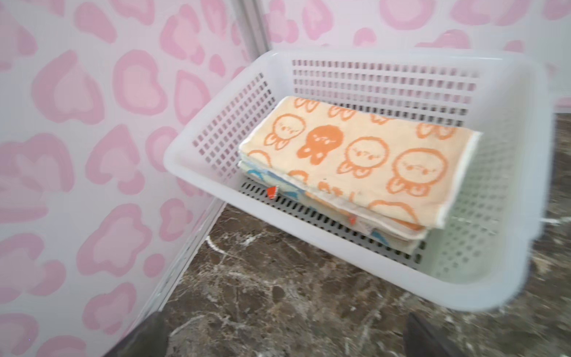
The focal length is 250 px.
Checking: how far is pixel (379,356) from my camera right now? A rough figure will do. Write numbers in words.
Eight inches
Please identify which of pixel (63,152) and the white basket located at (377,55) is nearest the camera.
Pixel (63,152)
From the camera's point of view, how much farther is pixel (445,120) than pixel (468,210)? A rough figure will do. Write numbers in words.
Three inches
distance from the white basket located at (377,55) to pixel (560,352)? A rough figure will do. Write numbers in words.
Thirteen inches
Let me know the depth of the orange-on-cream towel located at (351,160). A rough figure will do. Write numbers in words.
Twelve inches
